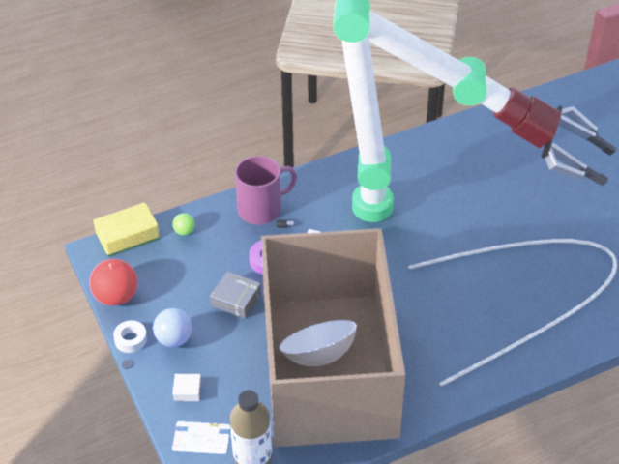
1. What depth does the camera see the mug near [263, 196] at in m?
Roughly 2.16 m.
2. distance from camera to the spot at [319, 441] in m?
Roughly 1.88 m.
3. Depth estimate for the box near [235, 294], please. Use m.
Roughly 2.06 m.
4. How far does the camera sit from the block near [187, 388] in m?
Roughly 1.93 m.
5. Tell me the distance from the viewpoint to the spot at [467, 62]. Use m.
Roughly 2.05 m.
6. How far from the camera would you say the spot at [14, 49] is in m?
Roughly 3.78 m.
